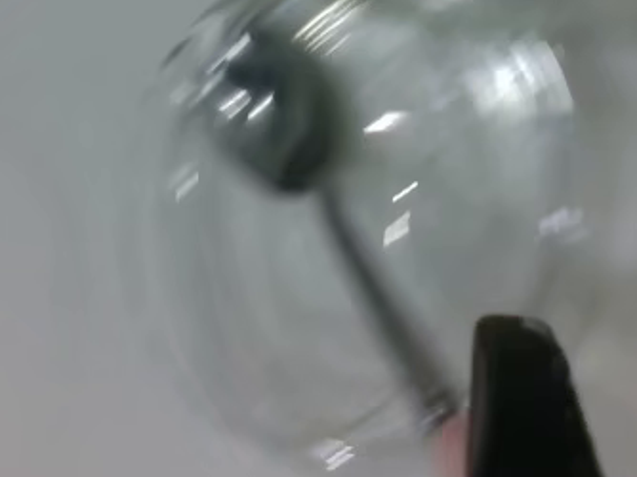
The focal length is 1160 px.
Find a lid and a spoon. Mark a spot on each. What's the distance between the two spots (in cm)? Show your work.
Lid: pixel (462, 174), depth ≈ 19.5 cm
Spoon: pixel (271, 109), depth ≈ 22.2 cm
Offset in the image plane ≈ 3.4 cm
Depth offset = 22.2 - 19.5 = 2.7 cm
Distance = sqrt(offset in the image plane^2 + depth offset^2) = sqrt(3.4^2 + 2.7^2) = 4.3 cm
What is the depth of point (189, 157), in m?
0.24
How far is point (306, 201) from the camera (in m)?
0.21
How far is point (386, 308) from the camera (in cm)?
20.3
